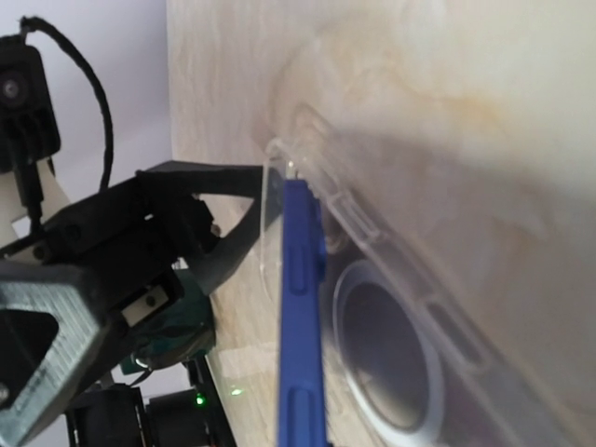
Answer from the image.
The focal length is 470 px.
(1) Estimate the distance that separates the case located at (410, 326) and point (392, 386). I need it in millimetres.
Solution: 24 millimetres
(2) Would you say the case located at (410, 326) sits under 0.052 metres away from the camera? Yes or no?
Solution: No
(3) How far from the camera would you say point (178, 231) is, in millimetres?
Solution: 220 millimetres
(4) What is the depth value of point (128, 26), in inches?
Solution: 18.0 inches
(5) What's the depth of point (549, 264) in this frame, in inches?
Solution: 3.0 inches
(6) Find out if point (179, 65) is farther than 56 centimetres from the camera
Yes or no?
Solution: No
